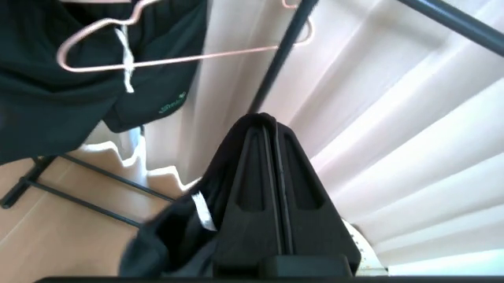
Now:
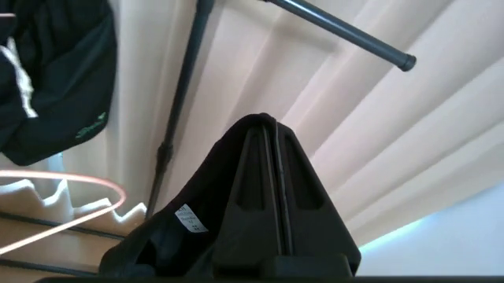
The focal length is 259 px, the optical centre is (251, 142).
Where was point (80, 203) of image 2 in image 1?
[153, 167]
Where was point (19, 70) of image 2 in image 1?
[126, 51]
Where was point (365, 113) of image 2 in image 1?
[460, 119]
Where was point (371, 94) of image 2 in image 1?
[474, 99]
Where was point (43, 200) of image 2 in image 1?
[123, 161]
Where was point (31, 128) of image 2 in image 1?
[125, 102]
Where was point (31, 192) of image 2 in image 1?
[115, 154]
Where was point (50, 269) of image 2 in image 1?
[126, 221]
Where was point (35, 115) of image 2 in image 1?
[132, 90]
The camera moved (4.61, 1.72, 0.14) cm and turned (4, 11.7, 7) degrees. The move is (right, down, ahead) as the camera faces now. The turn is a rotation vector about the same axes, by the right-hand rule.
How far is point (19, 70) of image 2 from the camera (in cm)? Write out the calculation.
Match in image 1: (126, 51)
Lens distortion: too large to triangulate
Depth by eye ≈ 43.6 cm
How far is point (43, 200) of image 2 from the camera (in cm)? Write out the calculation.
Match in image 1: (123, 161)
Lens distortion: small
Corrected for the turn = (123, 161) rotated by (-4, -11.7, -7) degrees = (52, 205)
Shift in x = 52 − 43 = 9 px, too small to triangulate
Depth by eye ≈ 111.2 cm
